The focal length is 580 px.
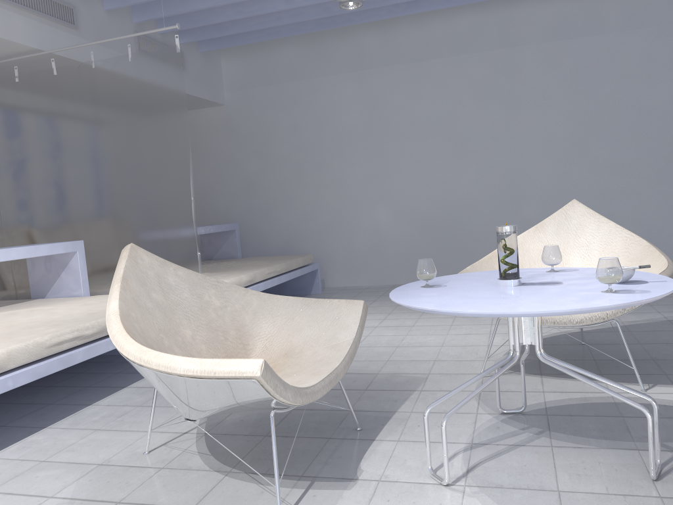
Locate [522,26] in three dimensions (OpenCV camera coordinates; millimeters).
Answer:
(1688, -2046, 5281)

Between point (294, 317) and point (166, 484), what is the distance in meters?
0.72

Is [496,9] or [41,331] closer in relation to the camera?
[41,331]

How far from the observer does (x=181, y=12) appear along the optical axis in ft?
15.1

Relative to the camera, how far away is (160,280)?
204 cm

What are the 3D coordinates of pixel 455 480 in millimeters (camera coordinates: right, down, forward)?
(348, 665, 1703)

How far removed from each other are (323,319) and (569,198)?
3889mm

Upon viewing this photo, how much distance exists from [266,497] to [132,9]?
430cm

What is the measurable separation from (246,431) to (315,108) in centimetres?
427

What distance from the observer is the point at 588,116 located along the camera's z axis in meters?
5.20

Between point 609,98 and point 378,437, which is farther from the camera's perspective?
point 609,98

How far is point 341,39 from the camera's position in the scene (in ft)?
18.9

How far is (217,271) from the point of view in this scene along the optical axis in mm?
4530

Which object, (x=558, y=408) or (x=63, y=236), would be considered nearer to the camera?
(x=558, y=408)

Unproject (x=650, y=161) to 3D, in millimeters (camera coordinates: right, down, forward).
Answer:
(2747, -795, 5092)

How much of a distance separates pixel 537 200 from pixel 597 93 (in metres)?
1.06

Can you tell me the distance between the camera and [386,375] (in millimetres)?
2800

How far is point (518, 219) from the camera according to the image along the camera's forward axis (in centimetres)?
546

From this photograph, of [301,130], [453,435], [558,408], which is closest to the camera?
[453,435]

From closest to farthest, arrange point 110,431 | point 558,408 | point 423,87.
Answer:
point 558,408 → point 110,431 → point 423,87

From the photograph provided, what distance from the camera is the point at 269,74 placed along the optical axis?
6.02 metres

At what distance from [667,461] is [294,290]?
168 inches

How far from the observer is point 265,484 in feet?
5.84
